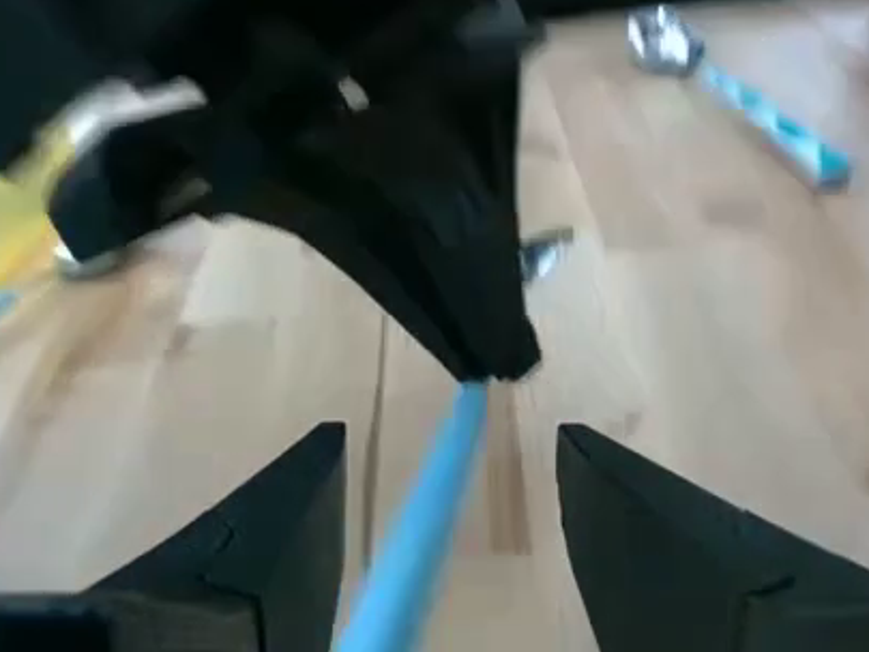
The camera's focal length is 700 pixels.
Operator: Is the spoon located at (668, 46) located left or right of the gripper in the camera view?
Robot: right
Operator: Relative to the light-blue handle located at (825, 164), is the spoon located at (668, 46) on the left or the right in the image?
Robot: left
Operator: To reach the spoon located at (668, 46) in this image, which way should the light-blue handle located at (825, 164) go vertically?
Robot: up
